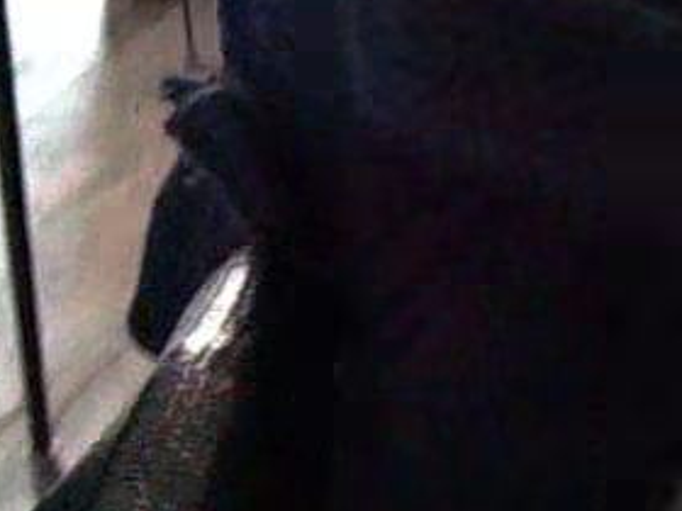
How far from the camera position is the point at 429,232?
68mm

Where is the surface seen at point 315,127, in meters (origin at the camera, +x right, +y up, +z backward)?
(-0.002, 0.009, -0.072)

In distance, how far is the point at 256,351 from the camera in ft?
0.234

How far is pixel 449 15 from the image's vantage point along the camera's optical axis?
0.217 feet

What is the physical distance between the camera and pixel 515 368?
0.072 m

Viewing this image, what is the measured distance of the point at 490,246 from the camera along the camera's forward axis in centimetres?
6.7

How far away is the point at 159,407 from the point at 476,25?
3.3 centimetres

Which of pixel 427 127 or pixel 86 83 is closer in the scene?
pixel 427 127

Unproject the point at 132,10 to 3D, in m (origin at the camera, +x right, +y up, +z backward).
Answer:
(-0.241, 0.288, -1.187)

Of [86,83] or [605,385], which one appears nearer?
[605,385]

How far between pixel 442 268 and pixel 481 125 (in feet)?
0.036

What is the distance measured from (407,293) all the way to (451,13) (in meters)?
0.020

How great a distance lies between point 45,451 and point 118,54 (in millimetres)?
503

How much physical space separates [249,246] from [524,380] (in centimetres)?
2.4

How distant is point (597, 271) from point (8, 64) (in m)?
0.687

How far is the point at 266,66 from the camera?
0.075 m

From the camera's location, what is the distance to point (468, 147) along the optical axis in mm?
64

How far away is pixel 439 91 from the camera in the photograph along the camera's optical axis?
2.55 inches

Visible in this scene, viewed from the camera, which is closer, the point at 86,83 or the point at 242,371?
the point at 242,371

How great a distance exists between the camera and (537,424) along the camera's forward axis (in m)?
0.075

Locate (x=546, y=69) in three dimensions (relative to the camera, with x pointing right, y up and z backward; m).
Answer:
(0.014, 0.012, -0.065)
